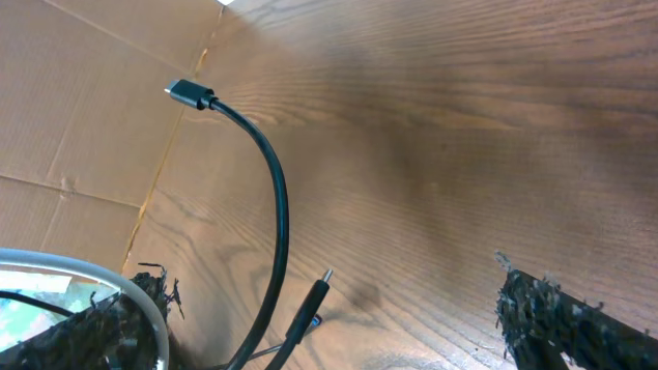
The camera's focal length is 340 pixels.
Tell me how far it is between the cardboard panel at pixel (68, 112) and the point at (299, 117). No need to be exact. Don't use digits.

sixty-two centimetres

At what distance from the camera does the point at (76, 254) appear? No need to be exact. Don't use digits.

eighty-one centimetres

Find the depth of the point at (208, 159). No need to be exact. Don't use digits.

sixty-seven centimetres

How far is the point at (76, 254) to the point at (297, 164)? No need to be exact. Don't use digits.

seventy-one centimetres

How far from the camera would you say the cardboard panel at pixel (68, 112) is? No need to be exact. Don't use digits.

seventy-five centimetres

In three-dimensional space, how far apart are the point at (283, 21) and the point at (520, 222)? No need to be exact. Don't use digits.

fifty-four centimetres

